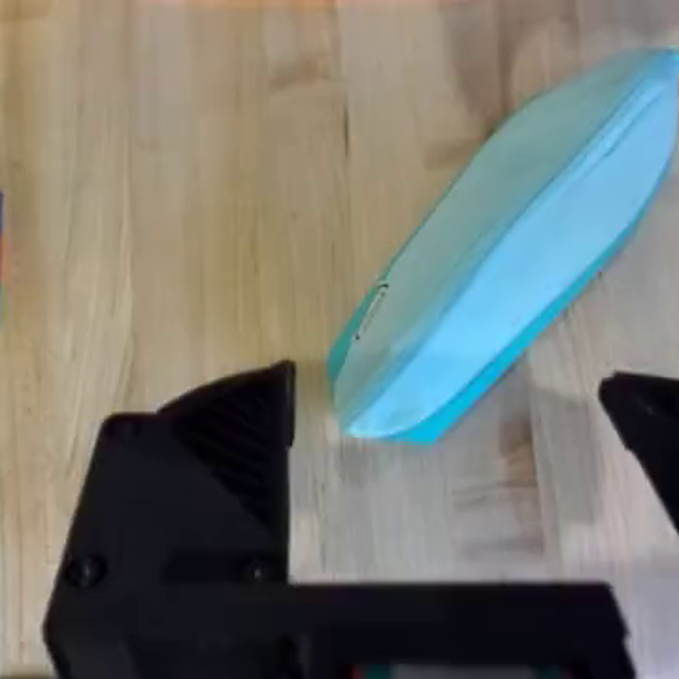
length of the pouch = 23 centimeters
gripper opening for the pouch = 9 centimeters
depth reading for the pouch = 29 centimeters
